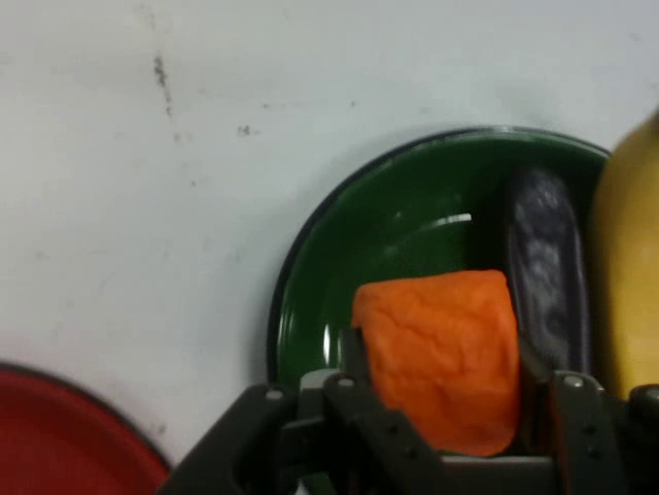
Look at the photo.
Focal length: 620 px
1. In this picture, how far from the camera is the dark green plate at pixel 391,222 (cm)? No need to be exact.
32 centimeters.
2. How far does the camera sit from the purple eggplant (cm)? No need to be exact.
28 centimeters.
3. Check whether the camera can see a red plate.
Yes.
